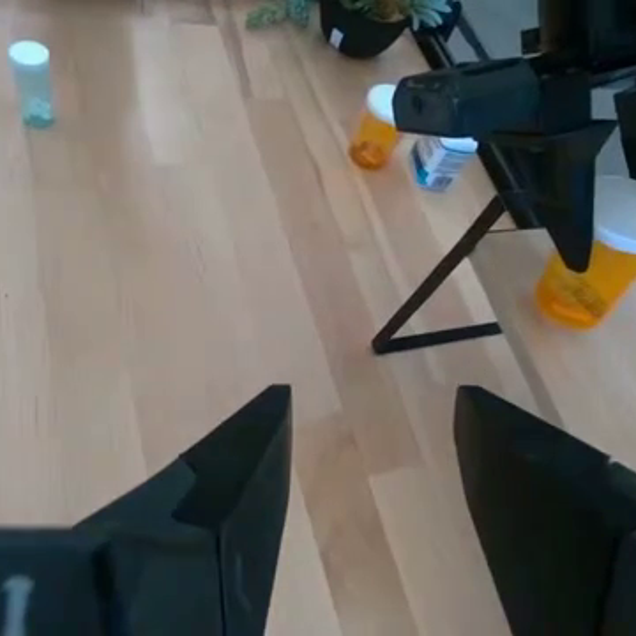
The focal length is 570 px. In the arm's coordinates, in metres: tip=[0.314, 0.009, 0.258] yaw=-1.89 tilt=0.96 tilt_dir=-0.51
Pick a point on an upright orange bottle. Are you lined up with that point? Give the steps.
Upright orange bottle: pixel (598, 265)
Going straight down, the gripper lands at: (216, 592)
Gap right in the picture ~ 0.142 m
Gap up in the picture ~ 0.119 m
Picture right, in the arm's axes = (cos(yaw), sin(yaw)) = (cos(-1.89), sin(-1.89)) = (-0.314, -0.949)
Picture up, in the arm's axes = (-sin(yaw), cos(yaw)) = (0.949, -0.314)
Move = gap right * picture right + gap up * picture up = 0.142 * (-0.314, -0.949) + 0.119 * (0.949, -0.314) = (0.068, -0.172) m
Goal = tip + move = (0.314, 0.009) + (0.068, -0.172) = (0.382, -0.163) m
Distance to move = sqrt(0.068**2 + (-0.172)**2) = 0.185 m
Lined up (within 0.02 m)? 0.185 >= 0.02, so no
